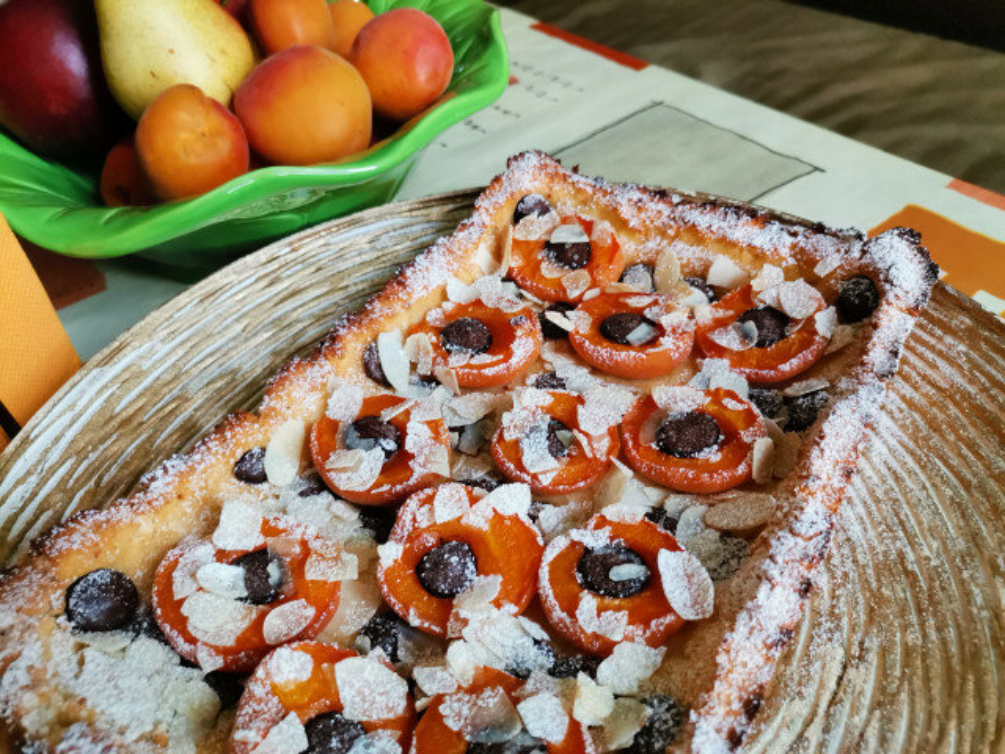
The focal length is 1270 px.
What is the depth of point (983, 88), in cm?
55.2
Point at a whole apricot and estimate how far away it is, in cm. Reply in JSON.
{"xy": [305, 107], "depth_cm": 40.3}
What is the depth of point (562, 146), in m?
0.522
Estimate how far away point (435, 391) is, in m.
0.367
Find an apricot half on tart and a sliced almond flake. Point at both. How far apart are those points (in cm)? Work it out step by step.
Apricot half on tart: pixel (245, 589), depth ~ 31.3 cm
Sliced almond flake: pixel (687, 585), depth ~ 30.8 cm
Difference across the image ~ 10.8 cm
Depth difference = 31.3 - 30.8 = 0.5 cm
Distance = sqrt(difference across the image**2 + depth difference**2) = sqrt(10.8**2 + 0.5**2) = 10.8 cm
